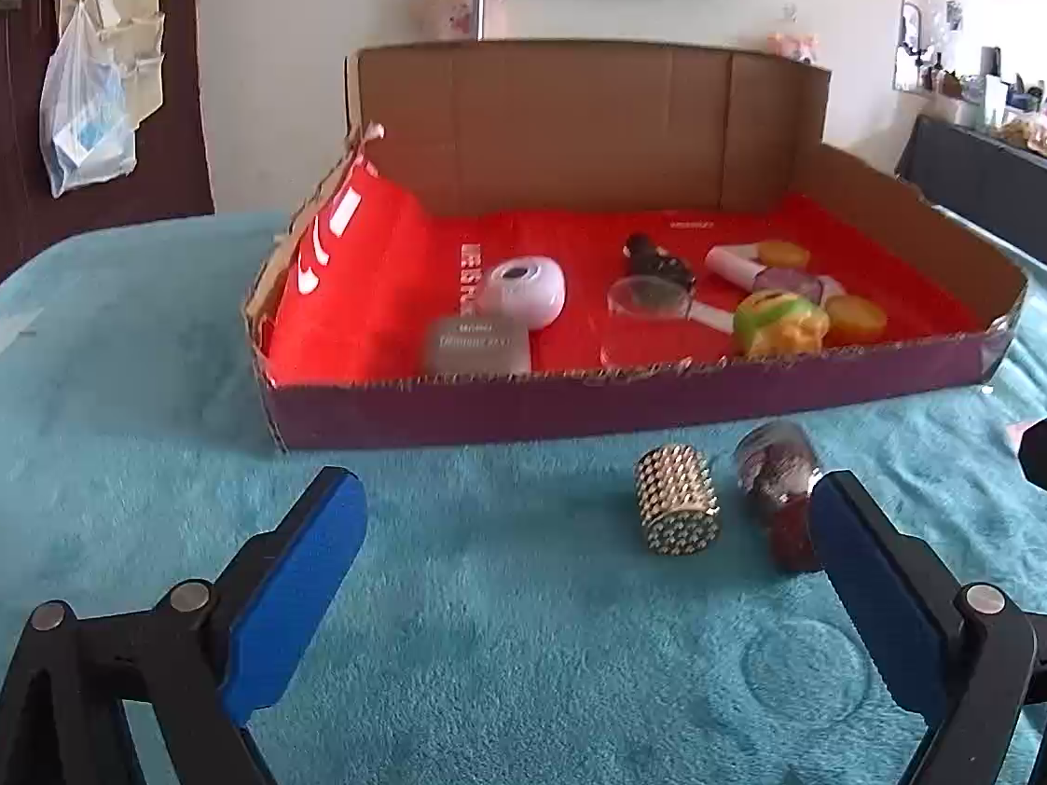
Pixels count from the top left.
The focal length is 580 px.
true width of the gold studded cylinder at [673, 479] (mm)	25
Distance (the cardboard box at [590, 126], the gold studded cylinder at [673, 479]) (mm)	309
